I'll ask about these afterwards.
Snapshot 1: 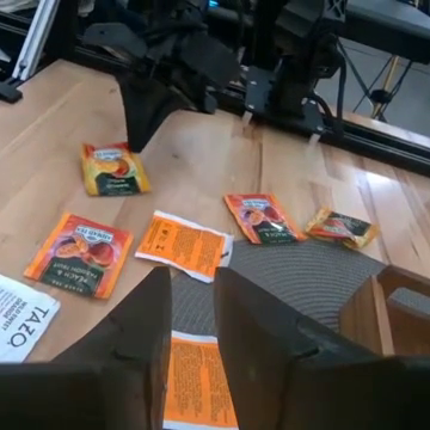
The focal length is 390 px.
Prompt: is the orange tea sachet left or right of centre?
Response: left

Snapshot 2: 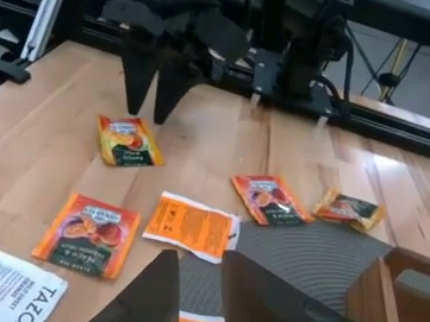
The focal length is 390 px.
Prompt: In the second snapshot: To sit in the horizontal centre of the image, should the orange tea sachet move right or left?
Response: right

